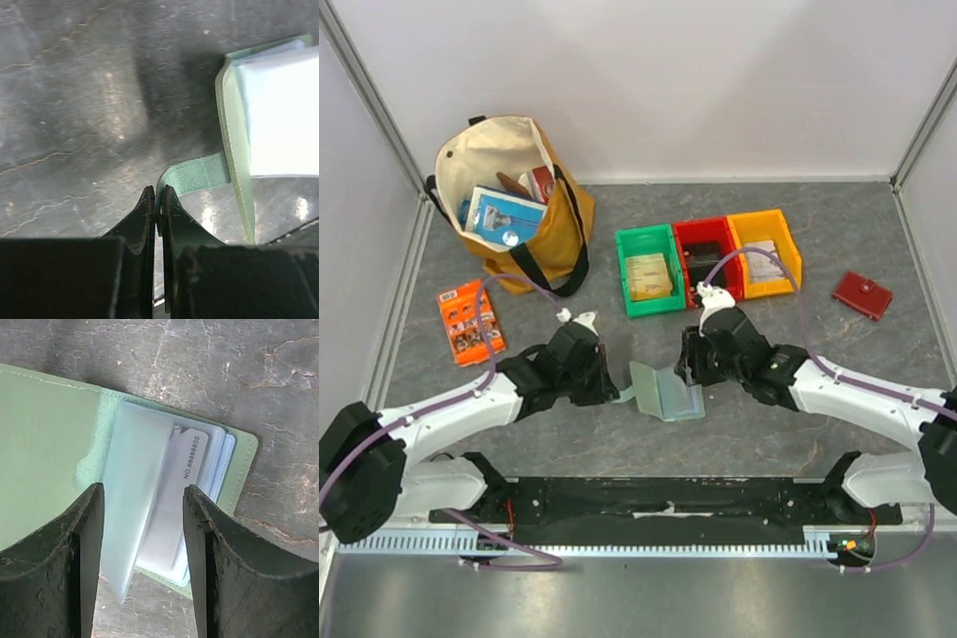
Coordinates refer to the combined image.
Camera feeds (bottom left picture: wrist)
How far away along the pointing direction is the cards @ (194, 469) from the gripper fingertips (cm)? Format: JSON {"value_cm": 4.3}
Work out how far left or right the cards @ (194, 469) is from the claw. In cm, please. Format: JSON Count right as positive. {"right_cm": 3.0}
